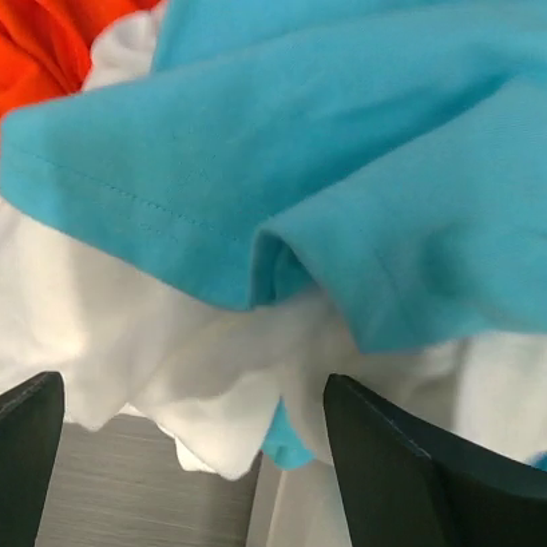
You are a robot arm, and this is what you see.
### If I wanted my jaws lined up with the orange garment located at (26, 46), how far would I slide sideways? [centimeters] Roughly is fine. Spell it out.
Seven centimetres to the left

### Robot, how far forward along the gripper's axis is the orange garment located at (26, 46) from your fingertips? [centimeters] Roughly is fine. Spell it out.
Fourteen centimetres

